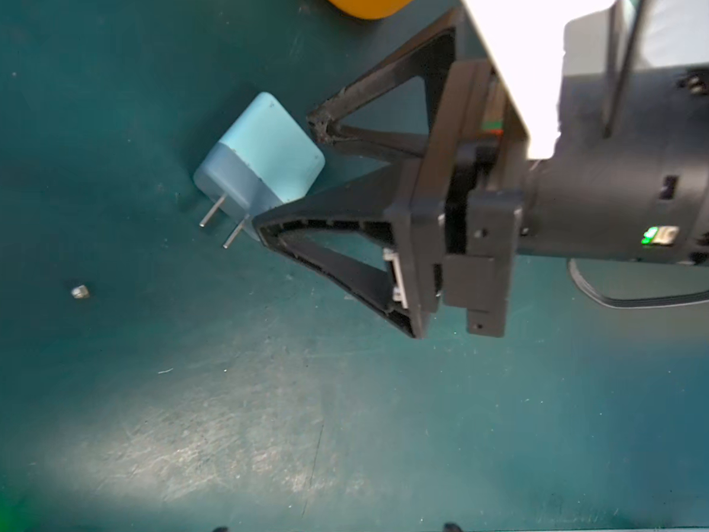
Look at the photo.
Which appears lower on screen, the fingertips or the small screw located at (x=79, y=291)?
In the camera image, the fingertips appear lower than the small screw located at (x=79, y=291).
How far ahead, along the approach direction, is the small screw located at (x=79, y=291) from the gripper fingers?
8.3cm more.
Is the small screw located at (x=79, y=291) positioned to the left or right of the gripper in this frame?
My answer: left.
